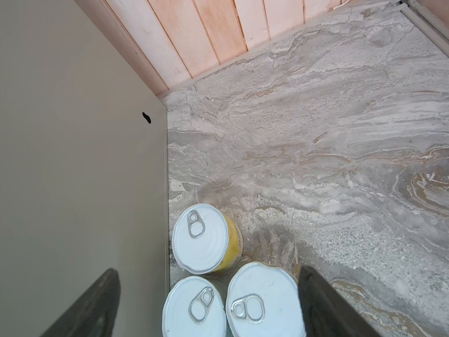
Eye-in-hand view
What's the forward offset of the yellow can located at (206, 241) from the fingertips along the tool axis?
approximately 12.5 cm
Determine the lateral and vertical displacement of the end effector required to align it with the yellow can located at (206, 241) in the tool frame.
0.4 cm right / 11.2 cm down
